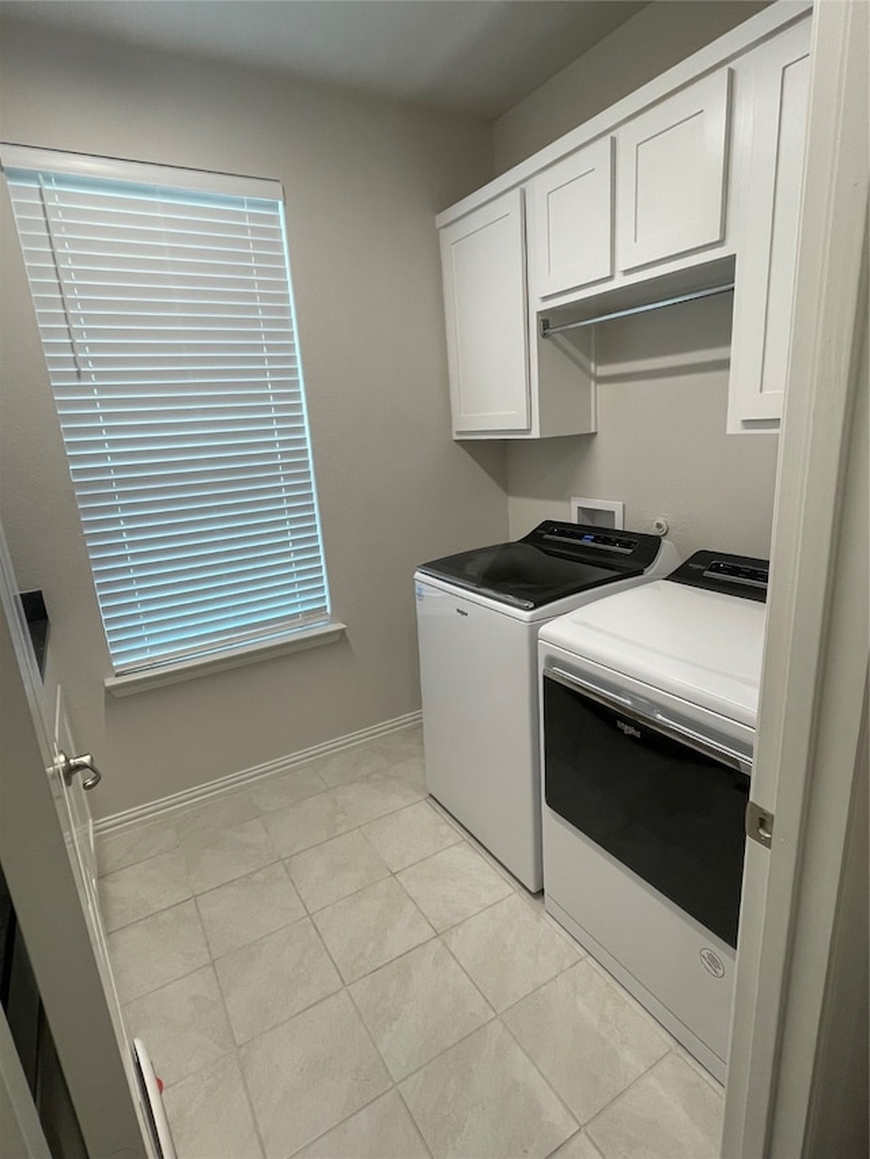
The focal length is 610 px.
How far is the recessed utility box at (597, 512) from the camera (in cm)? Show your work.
Edge pixels: (571, 511), (624, 516)
Real span ≈ 20.5 cm
Span in pixels = √((624 − 571)² + (516 − 511)²) = 53 px
Distance from the camera = focal length × real span / span in pixels = 610 × 20.5 / 53 = 235.9 cm
